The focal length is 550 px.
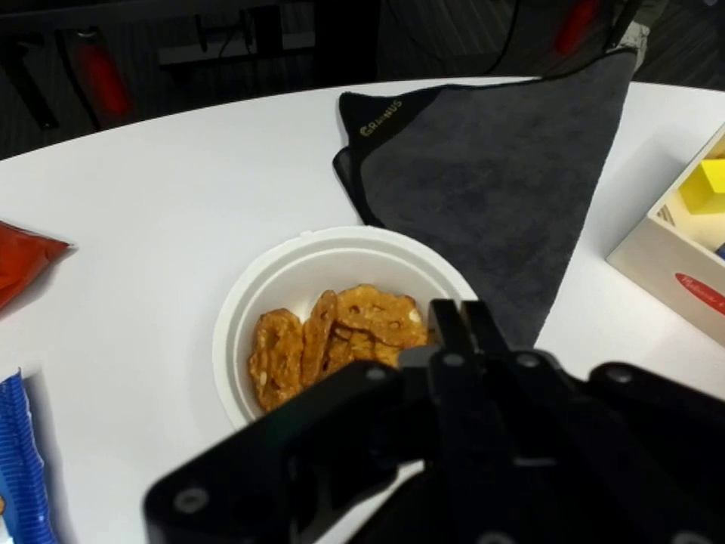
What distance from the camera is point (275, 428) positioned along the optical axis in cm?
10.1

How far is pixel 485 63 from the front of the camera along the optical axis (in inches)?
62.72

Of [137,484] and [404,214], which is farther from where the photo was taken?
[404,214]

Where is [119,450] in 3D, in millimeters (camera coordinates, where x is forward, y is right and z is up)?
(327, -144, -106)

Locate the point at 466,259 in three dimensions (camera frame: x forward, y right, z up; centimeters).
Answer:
(39.6, 7.4, 0.9)

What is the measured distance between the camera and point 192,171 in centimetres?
42.6

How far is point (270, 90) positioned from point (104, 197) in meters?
1.190

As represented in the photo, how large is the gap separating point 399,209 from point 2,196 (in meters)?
0.292

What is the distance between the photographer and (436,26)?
1.653 metres

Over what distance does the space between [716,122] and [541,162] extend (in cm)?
18.5

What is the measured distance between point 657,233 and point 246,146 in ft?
0.998

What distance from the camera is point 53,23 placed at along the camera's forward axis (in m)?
0.379

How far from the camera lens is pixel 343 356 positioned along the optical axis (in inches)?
12.76

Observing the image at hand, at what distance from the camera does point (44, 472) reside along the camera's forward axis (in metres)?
0.317

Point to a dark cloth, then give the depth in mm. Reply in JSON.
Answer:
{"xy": [485, 165], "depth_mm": 435}

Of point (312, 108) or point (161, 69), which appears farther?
point (161, 69)

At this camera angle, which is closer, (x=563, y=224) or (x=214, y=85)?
(x=563, y=224)

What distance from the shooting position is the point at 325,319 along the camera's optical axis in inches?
12.98
